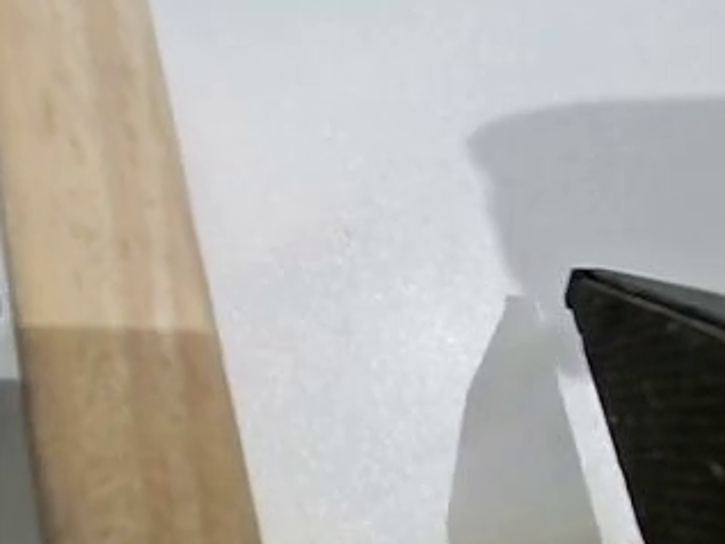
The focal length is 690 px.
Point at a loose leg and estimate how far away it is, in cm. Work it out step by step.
Position in the image: (90, 318)
Edges: (18, 340), (211, 313)
Apparent size = √((211 − 18)² + (340 − 313)²) = 195 px
Real size ≈ 2.1 cm
Depth = focal length × real size ÷ apparent size = 690 × 2.1 ÷ 195 = 7.4 cm
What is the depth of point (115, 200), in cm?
7.9
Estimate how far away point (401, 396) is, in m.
0.102
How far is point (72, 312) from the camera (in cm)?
7.4
